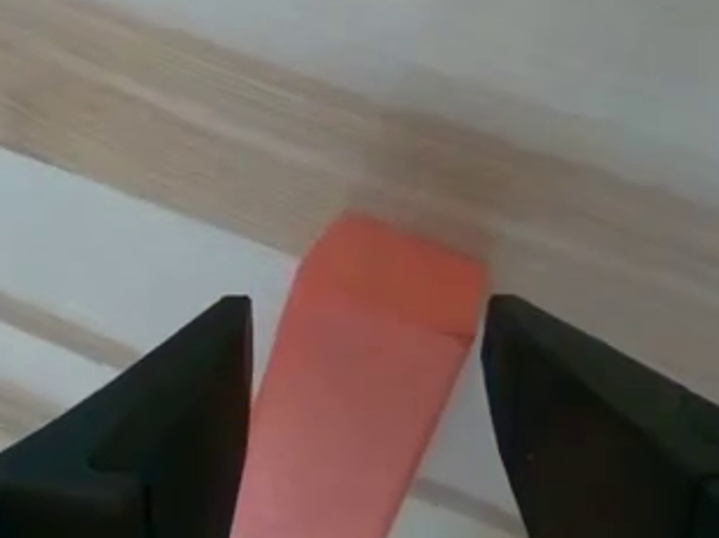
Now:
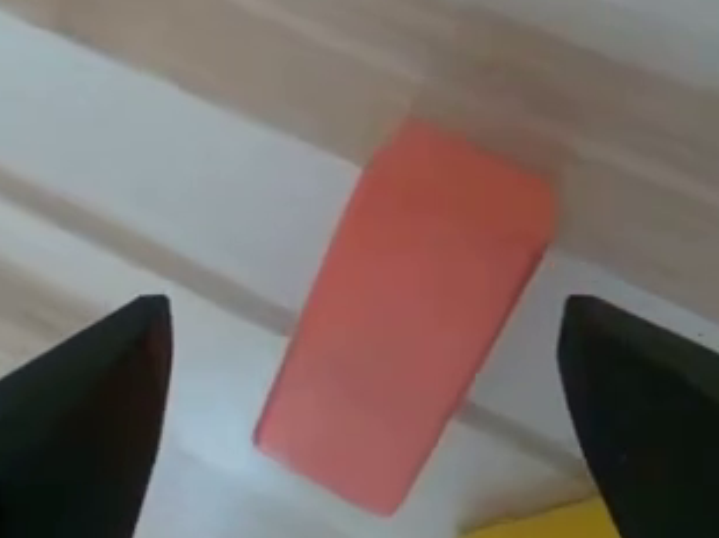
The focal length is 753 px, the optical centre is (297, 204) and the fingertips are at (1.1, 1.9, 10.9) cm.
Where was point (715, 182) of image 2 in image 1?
[634, 255]
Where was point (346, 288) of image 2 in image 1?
[291, 383]
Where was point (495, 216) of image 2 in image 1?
[422, 309]
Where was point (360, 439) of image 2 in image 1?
[318, 530]
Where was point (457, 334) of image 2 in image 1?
[403, 416]
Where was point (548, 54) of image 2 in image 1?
[468, 147]
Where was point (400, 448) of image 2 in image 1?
[358, 533]
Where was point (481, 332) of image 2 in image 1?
[425, 413]
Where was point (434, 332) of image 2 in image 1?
[376, 422]
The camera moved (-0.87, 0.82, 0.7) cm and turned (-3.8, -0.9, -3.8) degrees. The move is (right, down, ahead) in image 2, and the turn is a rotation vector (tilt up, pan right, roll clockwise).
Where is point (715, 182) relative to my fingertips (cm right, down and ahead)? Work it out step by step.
Same point in image 1: (634, 255)
Lens distortion: small
With the camera's turn undone = (634, 255) rotated by (3.8, 0.9, 3.8) degrees = (645, 228)
Parallax in x = 645 − 715 = -70 px
Pixels from centre = 645 − 297 = 348 px
Depth = (focal length × move right − pixels from centre × move ahead) ÷ parallax = (753 × (-0.87) − 348 × 0.7) ÷ (-70) = (-655.11 − 243.6) ÷ (-70) = -898.71 ÷ (-70) = 12.8 cm
Right of the camera = (x − centre x) × depth ÷ focal length = (715 − 297) × 12.8 ÷ 753 = 7.1 cm
Down from the camera = (y − centre y) × depth ÷ focal length = (182 − 204) × 12.8 ÷ 753 = -0.4 cm
From the fingertips = (right, down, depth) − fingertips = (7.1, -0.4, 12.8) − (1.1, 1.9, 10.9) = (6.0, -2.3, 1.9) cm
Between the fingers? no
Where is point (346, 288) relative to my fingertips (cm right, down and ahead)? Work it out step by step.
Same point in image 1: (291, 383)
Lens distortion: small
With the camera's turn undone = (291, 383) rotated by (3.8, 0.9, 3.8) degrees = (293, 331)
Parallax in x = 293 − 346 = -53 px
Pixels from centre = 293 − 297 = -4 px
Depth = (focal length × move right − pixels from centre × move ahead) ÷ parallax = (753 × (-0.87) − (-4) × 0.7) ÷ (-53) = (-655.11 − (-2.8)) ÷ (-53) = -652.31 ÷ (-53) = 12.3 cm
Right of the camera = (x − centre x) × depth ÷ focal length = (346 − 297) × 12.3 ÷ 753 = 0.8 cm
Down from the camera = (y − centre y) × depth ÷ focal length = (288 − 204) × 12.3 ÷ 753 = 1.4 cm
From the fingertips = (right, down, depth) − fingertips = (0.8, 1.4, 12.3) − (1.1, 1.9, 10.9) = (-0.3, -0.5, 1.4) cm
Between the fingers? maybe
